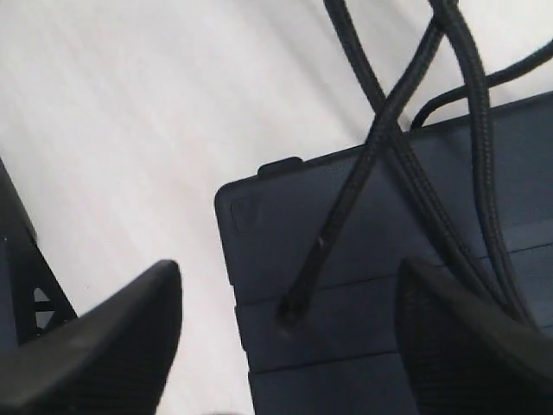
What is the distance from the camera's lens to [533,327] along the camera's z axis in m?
0.208

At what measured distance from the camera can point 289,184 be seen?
0.825ft

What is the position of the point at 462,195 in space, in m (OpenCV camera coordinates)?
(0.099, 0.003, 0.226)

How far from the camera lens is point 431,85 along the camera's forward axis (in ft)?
0.955

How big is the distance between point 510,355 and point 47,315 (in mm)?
412

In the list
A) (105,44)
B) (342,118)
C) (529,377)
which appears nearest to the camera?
(529,377)

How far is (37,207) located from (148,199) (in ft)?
0.368

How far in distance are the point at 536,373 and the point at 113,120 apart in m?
0.361

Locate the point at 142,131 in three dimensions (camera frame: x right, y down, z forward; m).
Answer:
(-0.111, -0.049, 0.356)

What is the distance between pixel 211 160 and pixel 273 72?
0.274 ft

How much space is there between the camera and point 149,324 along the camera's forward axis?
0.090 m

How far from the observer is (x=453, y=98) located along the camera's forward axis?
0.918 feet

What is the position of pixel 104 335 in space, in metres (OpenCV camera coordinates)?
(-0.030, 0.026, 0.076)

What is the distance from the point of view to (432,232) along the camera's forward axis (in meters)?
0.227

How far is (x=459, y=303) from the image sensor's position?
3.47 inches

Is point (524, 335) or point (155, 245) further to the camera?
point (155, 245)

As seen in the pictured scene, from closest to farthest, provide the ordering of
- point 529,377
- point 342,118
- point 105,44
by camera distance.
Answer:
point 529,377
point 342,118
point 105,44

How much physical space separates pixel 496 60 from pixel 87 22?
1.091 ft

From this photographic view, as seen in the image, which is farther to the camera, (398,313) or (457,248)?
(457,248)

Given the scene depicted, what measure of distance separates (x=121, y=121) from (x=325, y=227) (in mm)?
216

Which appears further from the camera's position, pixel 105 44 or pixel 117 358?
pixel 105 44

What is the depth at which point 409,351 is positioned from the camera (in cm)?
10.1

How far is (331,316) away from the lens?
23.2 cm
